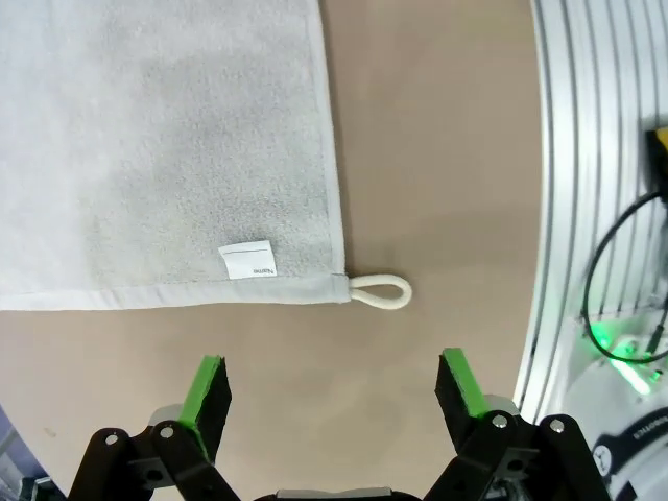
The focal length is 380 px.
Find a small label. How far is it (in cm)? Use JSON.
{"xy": [248, 260], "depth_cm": 22.5}
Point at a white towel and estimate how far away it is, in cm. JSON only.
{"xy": [168, 138], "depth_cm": 20.0}
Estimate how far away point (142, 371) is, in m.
0.271
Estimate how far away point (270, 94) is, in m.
0.188
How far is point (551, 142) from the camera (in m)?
0.308
